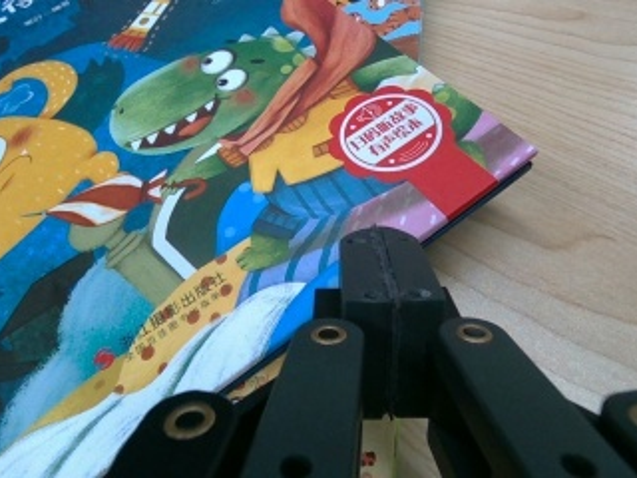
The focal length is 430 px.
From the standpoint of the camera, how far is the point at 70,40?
0.634 ft

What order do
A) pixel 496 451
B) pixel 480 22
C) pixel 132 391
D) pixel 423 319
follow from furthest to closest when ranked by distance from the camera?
pixel 480 22 → pixel 132 391 → pixel 423 319 → pixel 496 451

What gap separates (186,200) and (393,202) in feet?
0.193

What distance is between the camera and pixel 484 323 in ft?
0.238

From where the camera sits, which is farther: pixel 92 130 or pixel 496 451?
pixel 92 130

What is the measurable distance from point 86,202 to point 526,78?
0.548 feet

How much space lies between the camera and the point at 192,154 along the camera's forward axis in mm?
137

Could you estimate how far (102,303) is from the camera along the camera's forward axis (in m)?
0.107

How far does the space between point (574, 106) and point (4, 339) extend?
190 mm

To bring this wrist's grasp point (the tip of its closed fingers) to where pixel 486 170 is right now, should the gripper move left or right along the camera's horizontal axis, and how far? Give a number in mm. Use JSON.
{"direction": "right", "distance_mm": 27}

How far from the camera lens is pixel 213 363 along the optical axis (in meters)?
0.094

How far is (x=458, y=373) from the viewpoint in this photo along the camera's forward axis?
0.062m

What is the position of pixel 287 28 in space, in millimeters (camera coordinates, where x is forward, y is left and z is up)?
(171, 12, 83)

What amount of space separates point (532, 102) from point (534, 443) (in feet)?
0.478

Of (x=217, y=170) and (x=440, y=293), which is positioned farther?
(x=217, y=170)

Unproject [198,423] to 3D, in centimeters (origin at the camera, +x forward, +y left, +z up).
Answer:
(5.6, 1.5, -2.4)

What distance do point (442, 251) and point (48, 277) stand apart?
0.113 metres

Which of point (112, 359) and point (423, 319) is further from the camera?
point (112, 359)

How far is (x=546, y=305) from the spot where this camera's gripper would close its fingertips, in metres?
0.054

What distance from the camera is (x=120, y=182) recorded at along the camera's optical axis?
137mm

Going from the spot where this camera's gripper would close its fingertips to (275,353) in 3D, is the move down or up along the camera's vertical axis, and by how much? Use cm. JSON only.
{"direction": "down", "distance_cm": 1.8}

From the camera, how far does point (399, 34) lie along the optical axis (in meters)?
0.163

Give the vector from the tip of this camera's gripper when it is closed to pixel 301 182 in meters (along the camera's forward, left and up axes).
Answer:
(0.007, 0.019, 0.022)

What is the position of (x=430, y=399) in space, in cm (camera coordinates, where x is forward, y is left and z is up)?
(7.5, -2.0, -2.8)

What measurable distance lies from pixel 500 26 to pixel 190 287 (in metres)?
0.171

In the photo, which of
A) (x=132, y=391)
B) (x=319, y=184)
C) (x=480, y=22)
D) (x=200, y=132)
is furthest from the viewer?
(x=480, y=22)

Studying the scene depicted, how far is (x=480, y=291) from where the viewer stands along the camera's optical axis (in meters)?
0.128
